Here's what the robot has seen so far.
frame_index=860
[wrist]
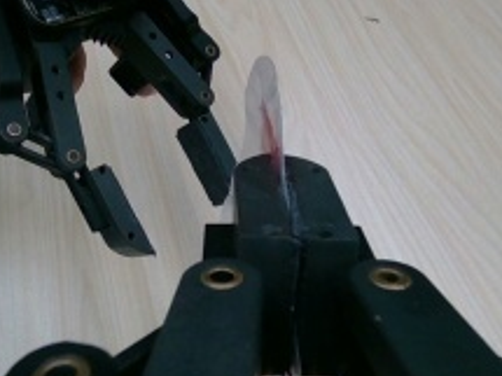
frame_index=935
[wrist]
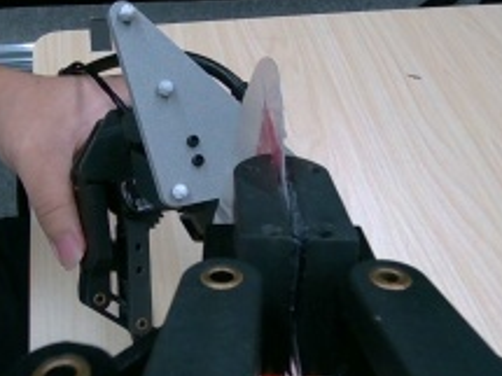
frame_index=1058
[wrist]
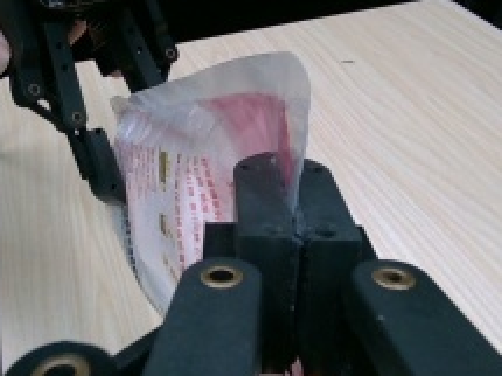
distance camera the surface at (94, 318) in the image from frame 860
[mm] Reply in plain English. The estimated depth of the surface at (94, 318) in the image from frame 860 from the camera is 322 millimeters.
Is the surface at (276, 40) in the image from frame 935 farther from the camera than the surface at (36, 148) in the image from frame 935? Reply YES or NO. YES.
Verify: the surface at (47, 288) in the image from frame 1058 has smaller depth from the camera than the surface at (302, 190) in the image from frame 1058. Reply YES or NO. NO.
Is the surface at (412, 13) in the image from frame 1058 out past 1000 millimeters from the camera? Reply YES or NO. NO.
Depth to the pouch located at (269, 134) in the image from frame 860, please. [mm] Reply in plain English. Along the camera's viewing axis, the pouch located at (269, 134) in the image from frame 860 is 112 millimeters out.
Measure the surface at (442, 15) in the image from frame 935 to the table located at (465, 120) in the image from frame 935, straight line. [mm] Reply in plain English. The table located at (465, 120) in the image from frame 935 lies at a distance from the surface at (442, 15) in the image from frame 935 of about 164 millimeters.
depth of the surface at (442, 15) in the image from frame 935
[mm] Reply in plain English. The depth at the surface at (442, 15) in the image from frame 935 is 592 millimeters.
